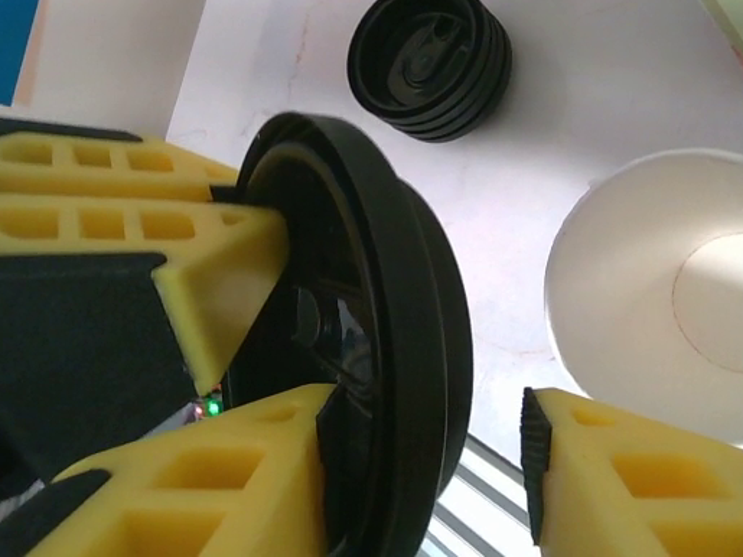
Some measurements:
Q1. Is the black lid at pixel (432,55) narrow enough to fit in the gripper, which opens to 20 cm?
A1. Yes

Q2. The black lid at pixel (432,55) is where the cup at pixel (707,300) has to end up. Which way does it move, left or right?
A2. Left

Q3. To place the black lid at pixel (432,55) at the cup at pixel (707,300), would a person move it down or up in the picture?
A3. Down

